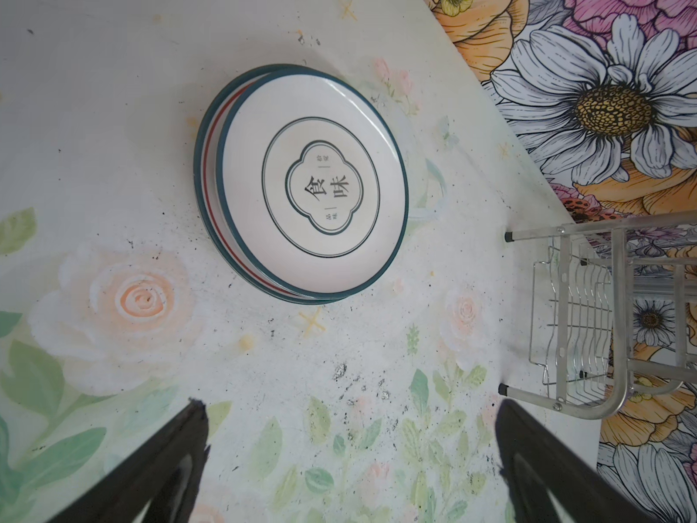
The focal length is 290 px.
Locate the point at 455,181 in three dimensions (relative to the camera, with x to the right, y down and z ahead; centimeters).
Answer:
(15.5, -10.9, 41.8)

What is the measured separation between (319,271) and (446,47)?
0.382 metres

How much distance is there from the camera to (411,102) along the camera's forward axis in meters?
0.375

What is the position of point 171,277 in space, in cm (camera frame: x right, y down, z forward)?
(-13.5, 1.1, 22.8)

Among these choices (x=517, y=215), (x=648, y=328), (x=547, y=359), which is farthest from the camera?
(x=648, y=328)

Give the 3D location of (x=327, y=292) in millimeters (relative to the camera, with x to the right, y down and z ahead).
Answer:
(-17, 24, 247)

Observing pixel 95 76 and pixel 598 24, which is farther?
pixel 598 24

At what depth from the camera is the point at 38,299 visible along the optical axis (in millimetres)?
190

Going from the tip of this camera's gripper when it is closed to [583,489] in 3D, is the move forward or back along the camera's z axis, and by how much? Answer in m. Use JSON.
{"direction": "back", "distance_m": 0.032}

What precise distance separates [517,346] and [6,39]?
25.39 inches

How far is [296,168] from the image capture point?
24.6 centimetres

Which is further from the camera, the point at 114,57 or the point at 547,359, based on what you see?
the point at 547,359

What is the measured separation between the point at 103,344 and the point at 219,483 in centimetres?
13.5

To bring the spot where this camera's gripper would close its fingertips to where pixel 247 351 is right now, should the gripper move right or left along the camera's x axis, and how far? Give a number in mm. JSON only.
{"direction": "left", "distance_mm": 88}

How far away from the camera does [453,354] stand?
1.326ft

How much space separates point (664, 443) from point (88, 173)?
1.067 meters

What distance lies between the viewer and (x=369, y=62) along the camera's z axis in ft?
1.110

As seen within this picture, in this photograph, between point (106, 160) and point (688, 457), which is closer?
point (106, 160)

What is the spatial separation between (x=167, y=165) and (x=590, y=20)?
49.7 cm

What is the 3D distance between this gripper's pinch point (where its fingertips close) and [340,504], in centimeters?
27.4

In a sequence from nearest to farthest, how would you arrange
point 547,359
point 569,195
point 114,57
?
1. point 114,57
2. point 547,359
3. point 569,195

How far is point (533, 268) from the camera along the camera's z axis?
534 mm

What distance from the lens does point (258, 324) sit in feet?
0.862

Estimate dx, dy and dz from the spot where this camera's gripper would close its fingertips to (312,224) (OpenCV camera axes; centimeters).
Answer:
(-3.2, -7.8, 15.8)

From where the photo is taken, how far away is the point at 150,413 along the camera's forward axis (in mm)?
220

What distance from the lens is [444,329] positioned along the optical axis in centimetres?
39.5

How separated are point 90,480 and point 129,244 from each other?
14.9cm
